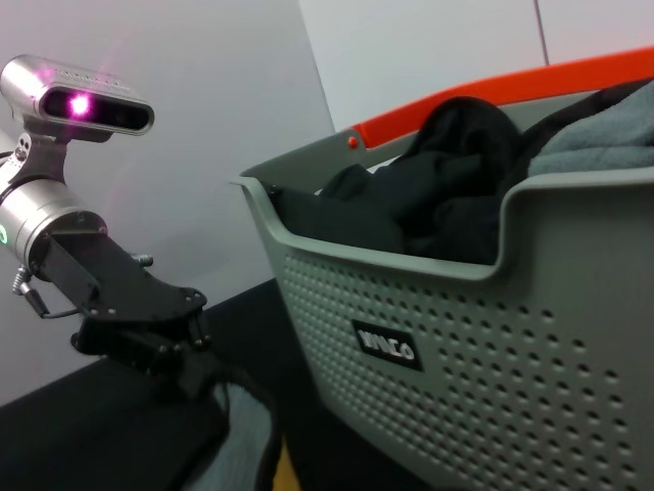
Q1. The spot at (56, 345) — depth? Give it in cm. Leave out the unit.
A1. 68.5

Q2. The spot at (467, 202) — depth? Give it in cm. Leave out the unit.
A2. 32.7

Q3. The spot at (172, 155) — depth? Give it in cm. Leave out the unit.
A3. 73.3

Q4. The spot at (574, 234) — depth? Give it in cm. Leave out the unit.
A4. 20.0

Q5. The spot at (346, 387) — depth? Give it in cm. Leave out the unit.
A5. 39.4

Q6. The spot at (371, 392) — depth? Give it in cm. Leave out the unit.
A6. 36.3

